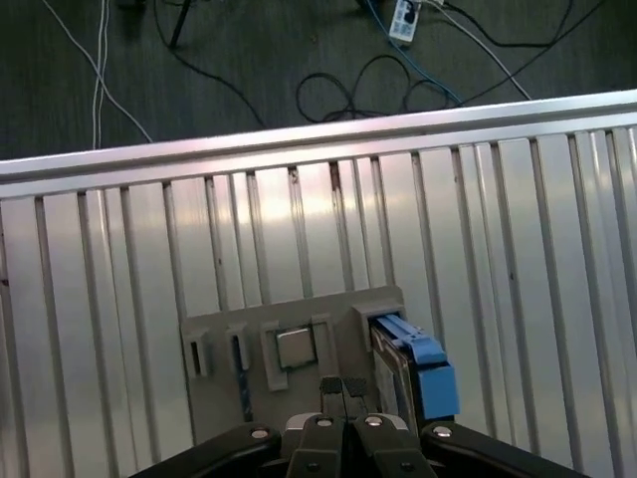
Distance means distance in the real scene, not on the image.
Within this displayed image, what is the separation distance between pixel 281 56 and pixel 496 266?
3.532 feet

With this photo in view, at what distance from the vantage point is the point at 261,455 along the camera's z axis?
0.104m

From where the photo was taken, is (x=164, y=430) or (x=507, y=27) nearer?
(x=164, y=430)

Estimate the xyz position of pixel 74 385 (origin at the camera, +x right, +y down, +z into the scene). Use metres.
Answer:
(-0.225, 0.132, 0.363)

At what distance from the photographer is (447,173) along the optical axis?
383 millimetres

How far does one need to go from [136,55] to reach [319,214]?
45.40 inches

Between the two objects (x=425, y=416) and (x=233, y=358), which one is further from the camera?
(x=233, y=358)

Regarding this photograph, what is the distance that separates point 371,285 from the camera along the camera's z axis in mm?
377

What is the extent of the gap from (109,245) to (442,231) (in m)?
0.317

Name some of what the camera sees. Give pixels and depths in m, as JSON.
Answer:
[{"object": "processor chip", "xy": [296, 347], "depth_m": 0.355}, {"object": "disk", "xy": [420, 371], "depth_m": 0.217}]

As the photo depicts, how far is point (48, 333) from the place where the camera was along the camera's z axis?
1.195 ft

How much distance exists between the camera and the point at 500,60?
1256 millimetres

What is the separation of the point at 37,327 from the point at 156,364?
11.7 cm

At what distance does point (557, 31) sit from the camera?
1268mm

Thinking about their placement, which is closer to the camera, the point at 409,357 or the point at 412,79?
the point at 409,357

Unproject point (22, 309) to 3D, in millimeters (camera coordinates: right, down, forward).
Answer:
(-274, 61, 364)

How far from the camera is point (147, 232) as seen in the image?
371 millimetres

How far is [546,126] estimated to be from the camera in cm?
38.7
